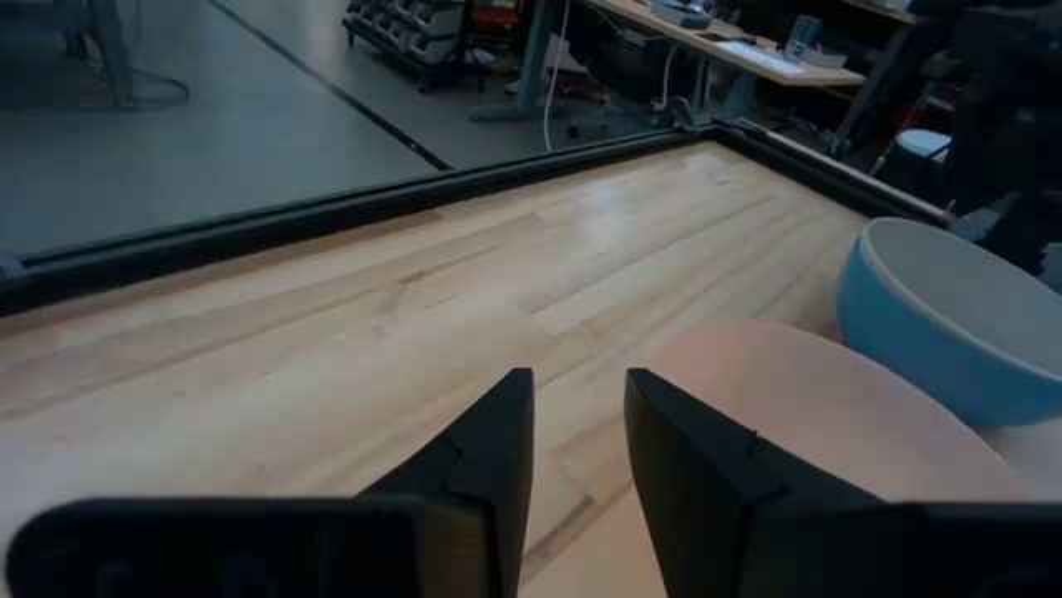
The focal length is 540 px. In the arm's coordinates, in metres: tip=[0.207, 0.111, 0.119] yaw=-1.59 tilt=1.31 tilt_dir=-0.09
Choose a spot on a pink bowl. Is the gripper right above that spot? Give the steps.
Pink bowl: pixel (815, 414)
Spot straight below the gripper: below the image
Gap right in the image ≈ 0.181 m
Gap up in the image ≈ 0.133 m
Image right, in the arm's axes = (cos(yaw), sin(yaw)) = (cos(-1.59), sin(-1.59)) = (-0.019, -1.000)
Image up, in the arm's axes = (-sin(yaw), cos(yaw)) = (1.000, -0.019)
Move = gap right · image right + gap up · image up = 0.181 · (-0.019, -1.000) + 0.133 · (1.000, -0.019) = (0.130, -0.184) m
Goal = tip + move = (0.207, 0.111) + (0.130, -0.184) = (0.337, -0.073) m
Distance to move = √(0.130² + (-0.184)²) = 0.225 m
Lined up (within 0.02 m)? 0.225 ≥ 0.02, so no
